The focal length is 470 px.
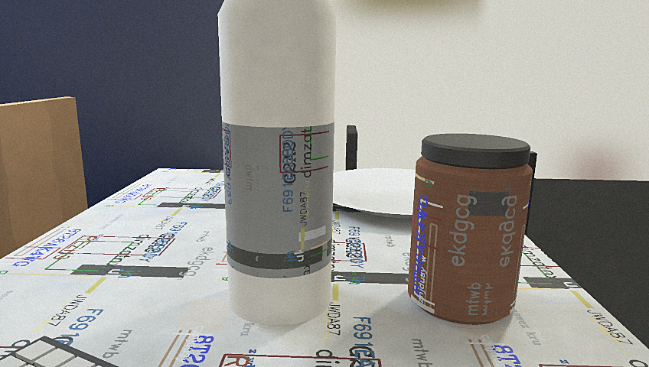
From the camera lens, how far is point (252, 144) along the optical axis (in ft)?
1.092

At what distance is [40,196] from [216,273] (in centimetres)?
50.0

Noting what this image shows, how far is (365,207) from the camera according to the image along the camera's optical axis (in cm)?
65.8

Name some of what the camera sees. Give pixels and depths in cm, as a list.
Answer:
- jar [468,225]: 34.6 cm

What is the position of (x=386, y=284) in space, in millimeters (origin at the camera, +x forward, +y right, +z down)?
(438, 58, 94)

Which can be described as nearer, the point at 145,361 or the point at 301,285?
the point at 145,361

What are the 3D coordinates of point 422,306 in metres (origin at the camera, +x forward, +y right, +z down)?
(0.383, 0.080, 0.101)

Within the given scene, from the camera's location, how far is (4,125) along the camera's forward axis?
0.696 metres

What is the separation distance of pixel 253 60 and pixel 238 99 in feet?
0.099

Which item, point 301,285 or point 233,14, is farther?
point 301,285

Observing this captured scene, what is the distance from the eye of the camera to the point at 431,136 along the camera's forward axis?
391mm

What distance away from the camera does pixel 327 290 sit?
1.272ft

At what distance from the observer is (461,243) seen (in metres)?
0.351

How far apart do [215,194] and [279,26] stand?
17.84 inches

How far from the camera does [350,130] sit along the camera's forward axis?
5.725 feet

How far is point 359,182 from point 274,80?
18.54 inches

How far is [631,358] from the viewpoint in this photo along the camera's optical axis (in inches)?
13.01

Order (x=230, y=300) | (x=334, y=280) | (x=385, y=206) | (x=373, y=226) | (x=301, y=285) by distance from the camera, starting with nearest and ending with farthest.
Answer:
(x=301, y=285)
(x=230, y=300)
(x=334, y=280)
(x=373, y=226)
(x=385, y=206)
